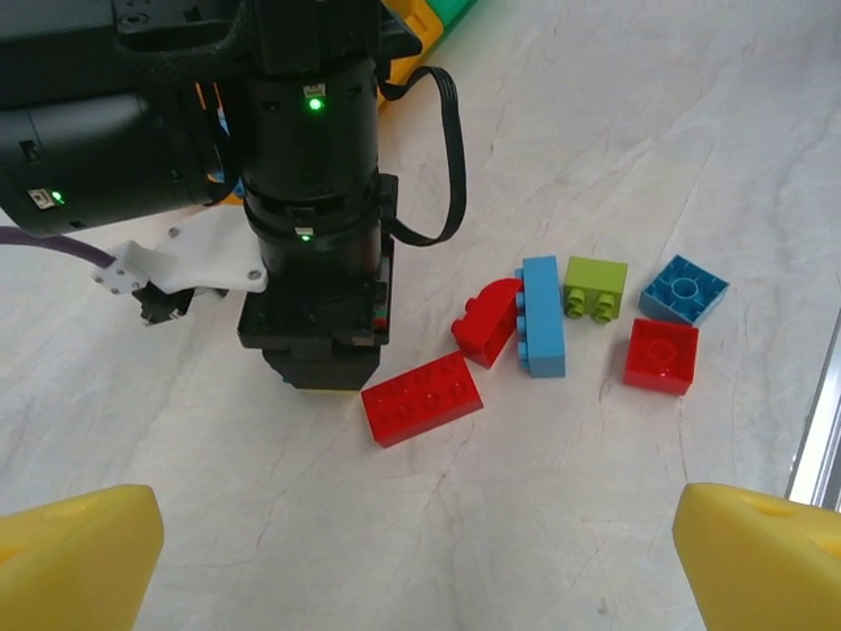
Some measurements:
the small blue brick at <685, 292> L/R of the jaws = right
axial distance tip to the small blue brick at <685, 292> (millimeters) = 193
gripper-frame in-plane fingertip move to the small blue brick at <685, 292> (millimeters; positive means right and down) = (151, 40)
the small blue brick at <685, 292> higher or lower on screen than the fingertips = higher
